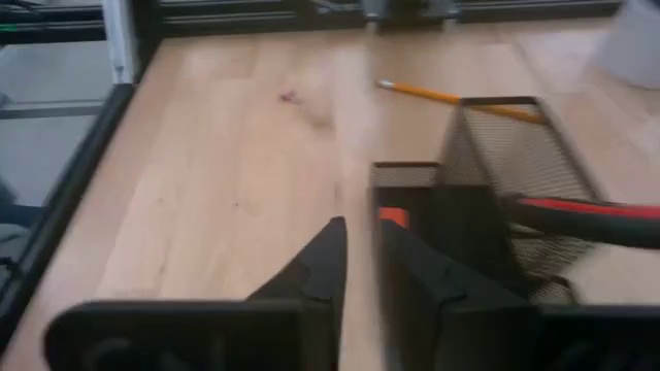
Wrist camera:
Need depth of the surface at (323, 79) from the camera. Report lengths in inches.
15.6 inches

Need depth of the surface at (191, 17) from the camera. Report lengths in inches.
18.3 inches

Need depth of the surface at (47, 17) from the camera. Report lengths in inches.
18.7 inches

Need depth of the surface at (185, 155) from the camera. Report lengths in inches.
12.9 inches

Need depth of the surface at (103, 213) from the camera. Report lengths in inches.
11.3 inches

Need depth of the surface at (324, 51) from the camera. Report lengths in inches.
17.2 inches

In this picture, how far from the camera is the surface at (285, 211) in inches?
11.2 inches

